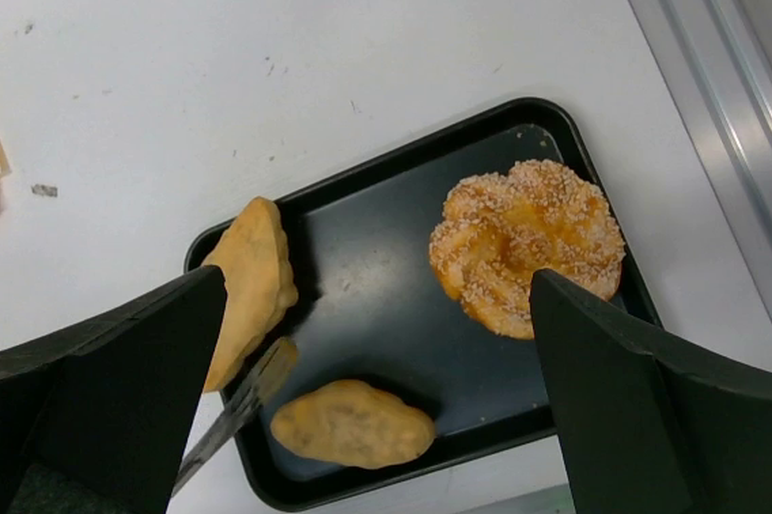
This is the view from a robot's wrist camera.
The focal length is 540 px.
How distant is the oval bread at 351,424 from the gripper fingertips?
Answer: 287 millimetres
I need the approach-axis distance from the fingertips to the donut at 536,218.
Answer: 140 millimetres
fingers to the black tray at 375,320 how far
Answer: 295 millimetres
